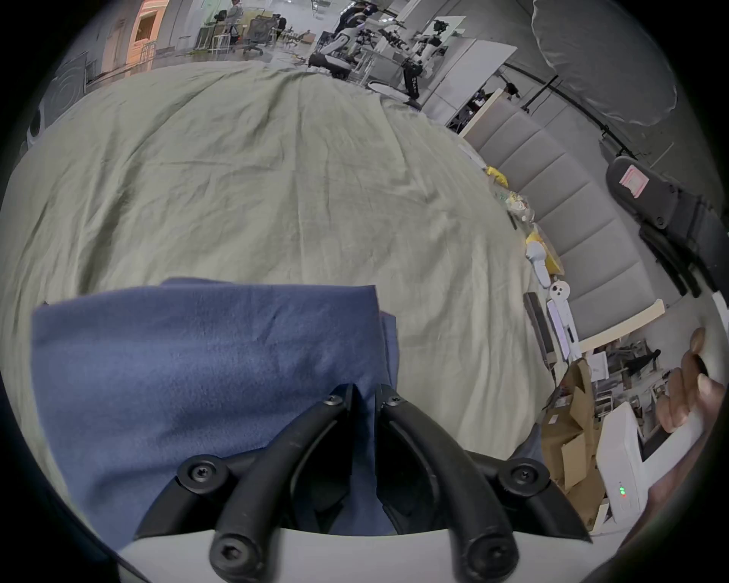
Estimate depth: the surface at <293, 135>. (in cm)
24.0 cm.
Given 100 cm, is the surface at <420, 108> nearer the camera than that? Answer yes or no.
No.
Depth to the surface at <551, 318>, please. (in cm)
40.7 cm.
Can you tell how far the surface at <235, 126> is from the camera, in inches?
7.9 in.
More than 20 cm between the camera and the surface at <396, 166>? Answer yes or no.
Yes.
